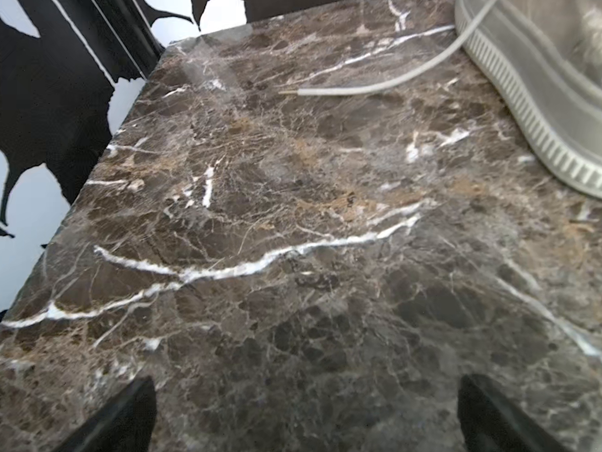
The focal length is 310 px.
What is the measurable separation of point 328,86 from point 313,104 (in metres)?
0.023

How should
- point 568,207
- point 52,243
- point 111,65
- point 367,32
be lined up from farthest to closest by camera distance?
point 111,65 > point 367,32 > point 52,243 > point 568,207

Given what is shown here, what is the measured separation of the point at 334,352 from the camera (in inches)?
5.92

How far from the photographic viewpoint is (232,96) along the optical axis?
0.300m

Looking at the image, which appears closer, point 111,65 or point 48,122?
point 48,122

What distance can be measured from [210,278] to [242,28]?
0.325 meters

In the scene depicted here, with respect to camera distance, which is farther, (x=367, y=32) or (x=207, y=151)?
(x=367, y=32)

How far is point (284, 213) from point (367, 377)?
0.103 m

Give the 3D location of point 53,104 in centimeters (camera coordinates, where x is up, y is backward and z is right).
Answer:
(11.4, -30.5, -24.8)

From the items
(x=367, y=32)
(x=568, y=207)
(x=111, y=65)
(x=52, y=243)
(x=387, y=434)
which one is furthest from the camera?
(x=111, y=65)

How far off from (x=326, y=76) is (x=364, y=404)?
0.802ft

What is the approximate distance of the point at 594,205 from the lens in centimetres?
15.3

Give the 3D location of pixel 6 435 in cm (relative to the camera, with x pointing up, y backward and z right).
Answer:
(-10.7, -17.2, -16.1)

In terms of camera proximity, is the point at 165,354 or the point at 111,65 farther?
the point at 111,65

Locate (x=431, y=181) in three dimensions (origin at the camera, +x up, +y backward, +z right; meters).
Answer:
(0.026, -0.187, 0.079)

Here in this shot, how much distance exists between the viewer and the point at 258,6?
0.371 metres

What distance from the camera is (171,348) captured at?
174mm

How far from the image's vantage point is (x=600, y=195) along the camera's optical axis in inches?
5.85

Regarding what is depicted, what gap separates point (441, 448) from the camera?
12.2 centimetres

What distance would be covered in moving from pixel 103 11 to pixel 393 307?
17.78 inches

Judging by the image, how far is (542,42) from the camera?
0.519 feet

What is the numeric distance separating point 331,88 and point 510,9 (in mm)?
129

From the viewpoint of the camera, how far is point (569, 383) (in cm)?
12.2
